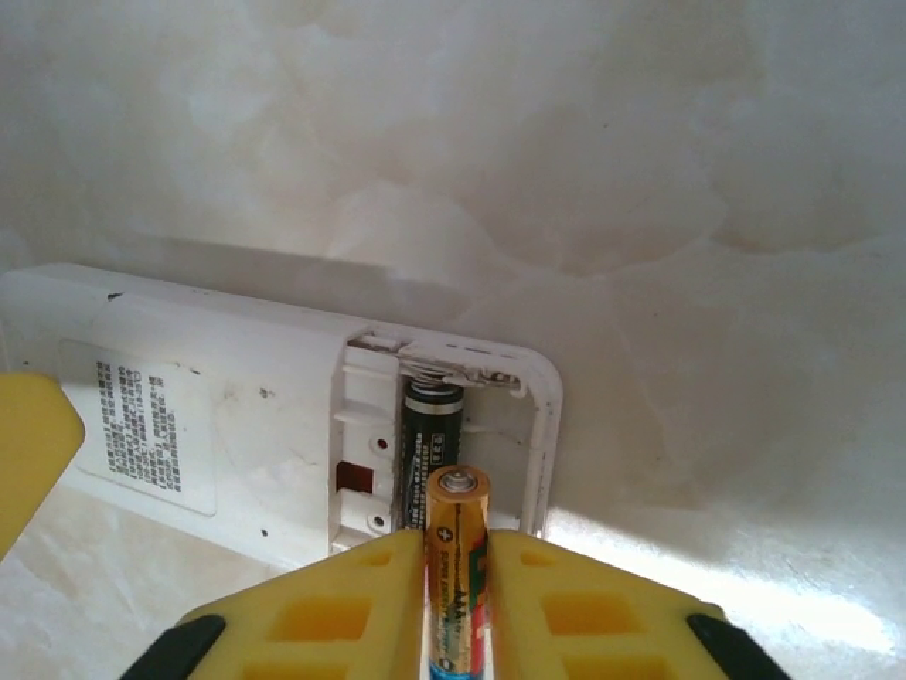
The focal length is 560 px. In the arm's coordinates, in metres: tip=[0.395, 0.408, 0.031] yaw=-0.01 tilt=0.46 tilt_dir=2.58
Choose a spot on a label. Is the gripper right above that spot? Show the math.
Label: at (143, 410)
Where the gripper would land: (457, 556)
Offset right in the picture: about -0.067 m
Offset up in the picture: about 0.018 m
Picture right, in the arm's axes = (cos(yaw), sin(yaw)) = (cos(-0.01), sin(-0.01)) = (1.000, -0.010)
Picture up, in the arm's axes = (-sin(yaw), cos(yaw)) = (0.010, 1.000)
Move = offset right * picture right + offset up * picture up = -0.067 * (1.000, -0.010) + 0.018 * (0.010, 1.000) = (-0.067, 0.019) m
Goal = tip + move = (0.395, 0.408) + (-0.067, 0.019) = (0.328, 0.427) m
Length of the move = sqrt((-0.067)^2 + 0.019^2) = 0.070 m
Lined up (within 0.02 m)? 0.070 >= 0.02, so no
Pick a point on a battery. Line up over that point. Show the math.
Battery: at (432, 407)
Where the gripper would land: (457, 556)
Offset right in the picture: about -0.006 m
Offset up in the picture: about 0.025 m
Picture right, in the arm's axes = (cos(yaw), sin(yaw)) = (cos(-0.01), sin(-0.01)) = (1.000, -0.010)
Picture up, in the arm's axes = (-sin(yaw), cos(yaw)) = (0.010, 1.000)
Move = offset right * picture right + offset up * picture up = -0.006 * (1.000, -0.010) + 0.025 * (0.010, 1.000) = (-0.006, 0.025) m
Goal = tip + move = (0.395, 0.408) + (-0.006, 0.025) = (0.389, 0.433) m
Length of the move = sqrt((-0.006)^2 + 0.025^2) = 0.026 m
Lined up before moving (within 0.02 m)? 0.026 >= 0.02, so no
